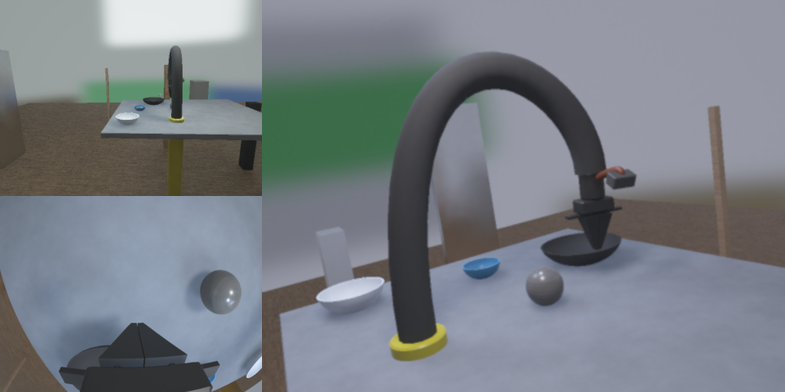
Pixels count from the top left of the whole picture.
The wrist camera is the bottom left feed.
Pointing the fingers straight at the ball calls for a shift of 11.2 cm right and 4.1 cm up.
The ball has a depth from the camera of 14.5 cm.
